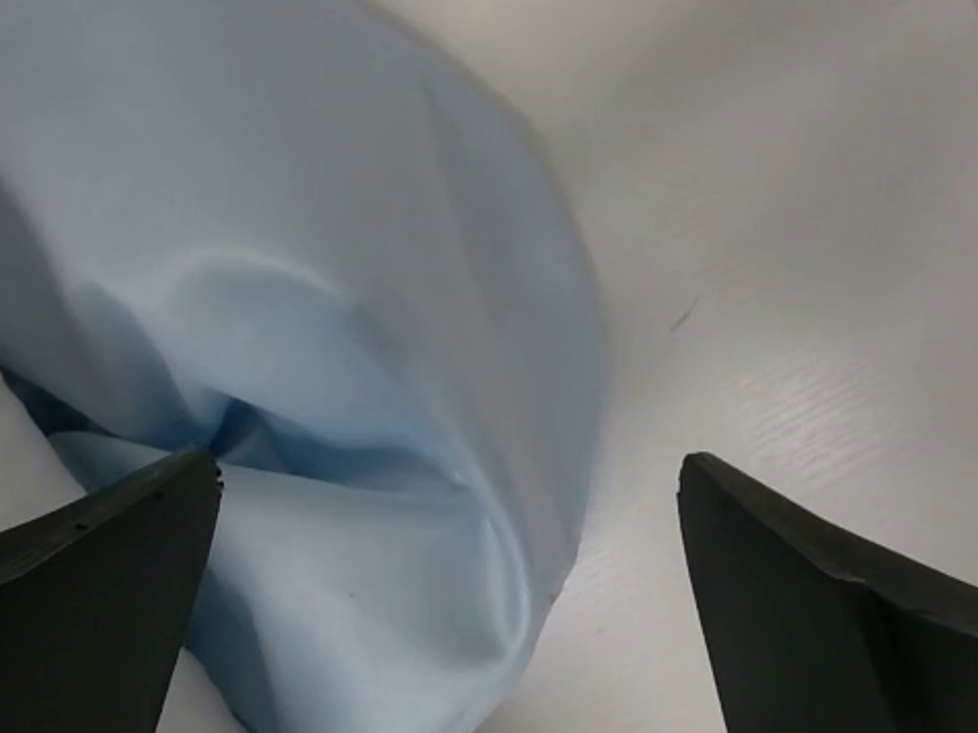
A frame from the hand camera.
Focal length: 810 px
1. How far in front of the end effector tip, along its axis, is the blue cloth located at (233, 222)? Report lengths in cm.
8.6 cm forward.
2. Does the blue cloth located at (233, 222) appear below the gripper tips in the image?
No.
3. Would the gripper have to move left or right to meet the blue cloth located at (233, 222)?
Looks like left.
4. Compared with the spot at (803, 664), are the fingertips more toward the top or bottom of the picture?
The fingertips are nearer the top of the picture than the spot at (803, 664).
